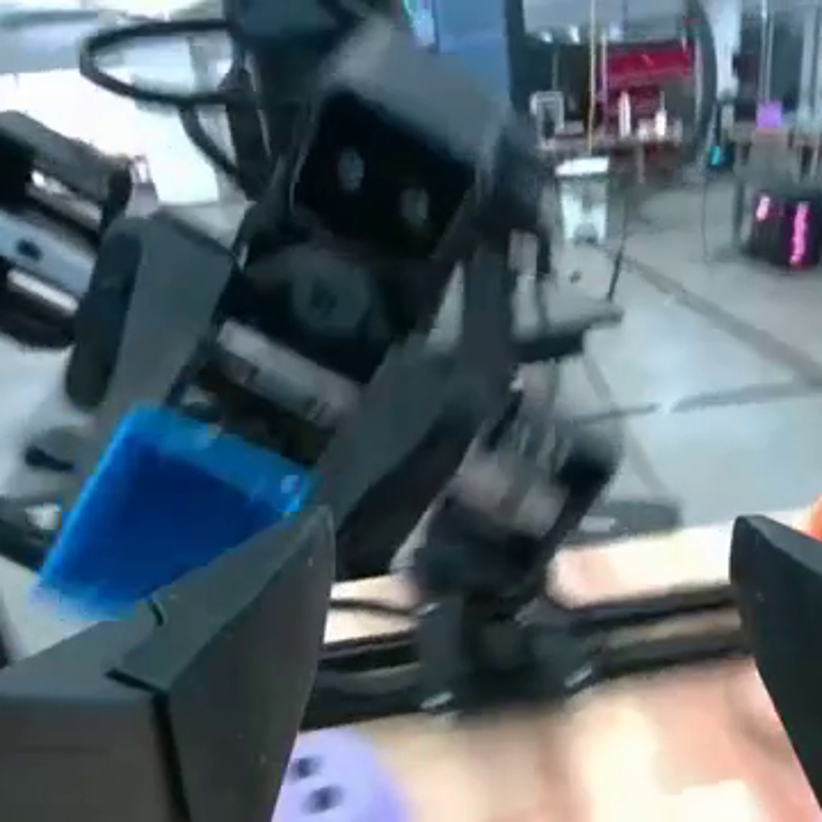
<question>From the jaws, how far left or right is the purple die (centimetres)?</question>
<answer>left: 8.0</answer>
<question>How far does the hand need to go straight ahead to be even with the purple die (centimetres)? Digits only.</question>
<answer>21.7</answer>
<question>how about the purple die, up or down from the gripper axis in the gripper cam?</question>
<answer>down</answer>
